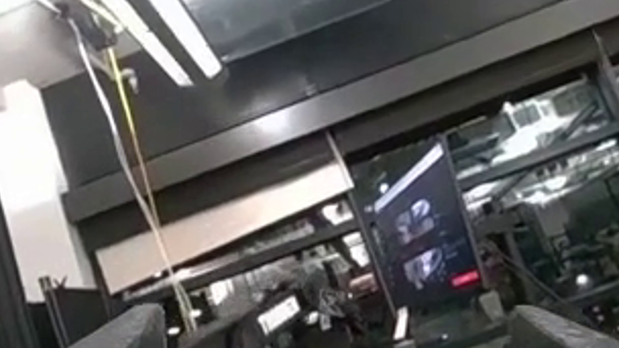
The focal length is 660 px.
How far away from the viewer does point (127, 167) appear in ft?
11.764

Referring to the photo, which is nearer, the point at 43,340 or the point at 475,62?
the point at 43,340

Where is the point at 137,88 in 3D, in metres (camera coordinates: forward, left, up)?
(3.691, 0.963, 0.473)

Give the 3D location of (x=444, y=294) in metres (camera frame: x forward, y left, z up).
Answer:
(1.428, -0.292, -0.262)

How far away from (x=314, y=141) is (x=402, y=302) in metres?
2.068

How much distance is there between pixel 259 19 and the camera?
11.126 ft

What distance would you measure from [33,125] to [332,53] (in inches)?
67.40

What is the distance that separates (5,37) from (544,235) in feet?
10.137

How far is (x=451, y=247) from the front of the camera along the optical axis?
135.8cm

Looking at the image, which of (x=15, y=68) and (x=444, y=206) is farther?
(x=15, y=68)

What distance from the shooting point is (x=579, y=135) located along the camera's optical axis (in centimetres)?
382.7

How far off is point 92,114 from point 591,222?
286.7 centimetres

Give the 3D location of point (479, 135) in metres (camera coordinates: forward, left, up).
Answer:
(3.883, -0.981, 0.218)

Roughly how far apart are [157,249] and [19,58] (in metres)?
1.260

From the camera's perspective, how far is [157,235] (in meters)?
3.563

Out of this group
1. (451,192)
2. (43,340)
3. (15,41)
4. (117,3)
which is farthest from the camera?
(15,41)

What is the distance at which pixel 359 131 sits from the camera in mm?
3704

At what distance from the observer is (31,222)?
335.5 cm

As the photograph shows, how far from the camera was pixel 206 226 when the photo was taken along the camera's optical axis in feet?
11.833

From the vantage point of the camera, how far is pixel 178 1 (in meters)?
2.203

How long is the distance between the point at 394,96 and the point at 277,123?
2.130 ft

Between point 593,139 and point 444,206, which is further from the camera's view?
point 593,139

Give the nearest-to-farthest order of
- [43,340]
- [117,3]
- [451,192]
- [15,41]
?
[451,192], [117,3], [43,340], [15,41]
